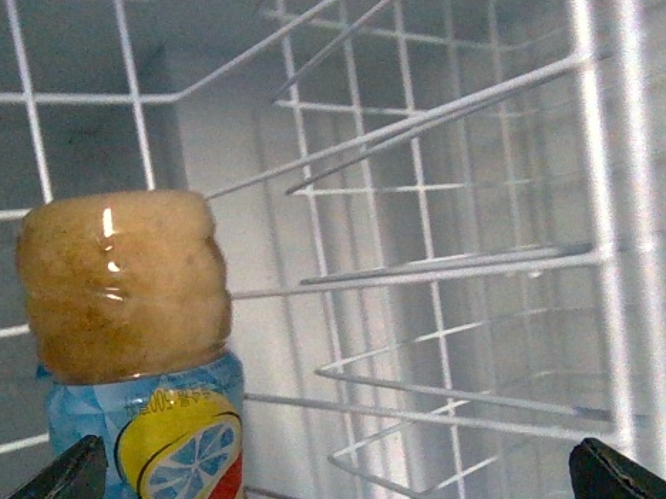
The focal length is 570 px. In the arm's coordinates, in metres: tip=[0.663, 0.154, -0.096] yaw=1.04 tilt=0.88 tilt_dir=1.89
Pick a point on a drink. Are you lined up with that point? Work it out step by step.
Drink: at (152, 454)
Spot straight below the gripper: (170, 432)
Error right in the picture: about -0.004 m
Error up in the picture: about -0.006 m
Picture right, in the arm's axes = (cos(yaw), sin(yaw)) = (cos(1.04), sin(1.04)) = (0.506, 0.862)
Picture up, in the arm's axes = (-sin(yaw), cos(yaw)) = (-0.862, 0.506)
Move = error right * picture right + error up * picture up = -0.004 * (0.506, 0.862) + (-0.006) * (-0.862, 0.506) = (0.003, -0.006) m
Goal = tip + move = (0.663, 0.154) + (0.003, -0.006) = (0.666, 0.148) m
Length of the move = sqrt(0.003^2 + (-0.006)^2) = 0.007 m
Lined up (within 0.02 m)? 0.007 < 0.02, so yes
